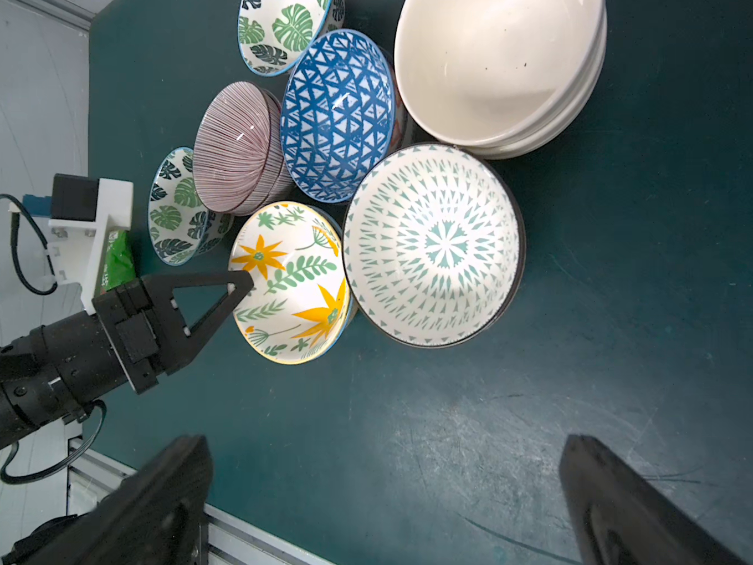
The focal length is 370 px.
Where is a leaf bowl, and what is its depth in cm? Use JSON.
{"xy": [293, 314], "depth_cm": 33.3}
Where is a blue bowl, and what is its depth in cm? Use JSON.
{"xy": [338, 115], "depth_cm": 33.2}
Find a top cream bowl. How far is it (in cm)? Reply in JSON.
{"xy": [500, 18], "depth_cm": 24.6}
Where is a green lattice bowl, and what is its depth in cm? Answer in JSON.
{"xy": [434, 228], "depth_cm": 27.8}
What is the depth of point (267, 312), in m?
0.333
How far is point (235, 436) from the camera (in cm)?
42.3
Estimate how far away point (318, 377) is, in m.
0.364
